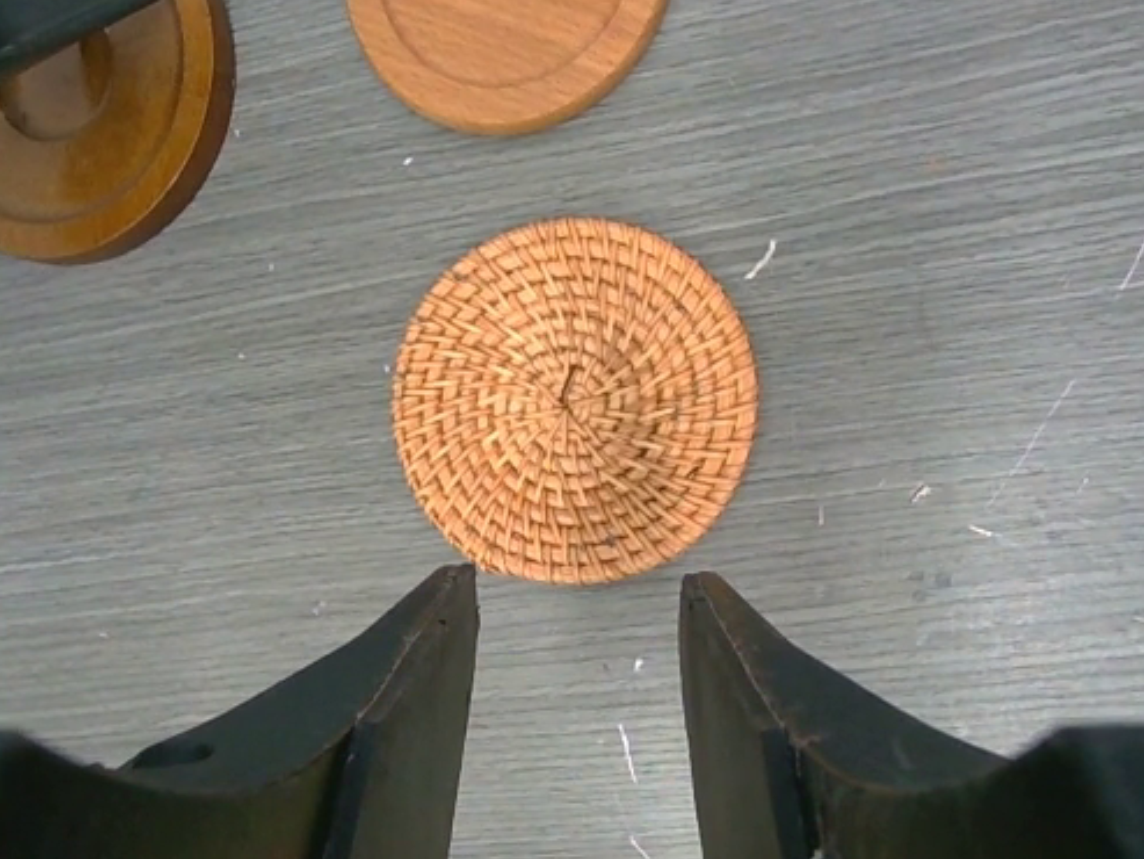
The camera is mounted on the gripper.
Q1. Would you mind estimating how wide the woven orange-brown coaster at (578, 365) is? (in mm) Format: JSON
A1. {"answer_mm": 98}

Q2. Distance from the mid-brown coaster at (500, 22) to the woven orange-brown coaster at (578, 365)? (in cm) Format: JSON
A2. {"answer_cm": 9.4}

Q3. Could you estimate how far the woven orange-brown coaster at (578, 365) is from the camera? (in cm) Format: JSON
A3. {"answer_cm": 24.1}

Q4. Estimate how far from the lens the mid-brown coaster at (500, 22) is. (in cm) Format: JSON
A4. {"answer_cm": 24.1}

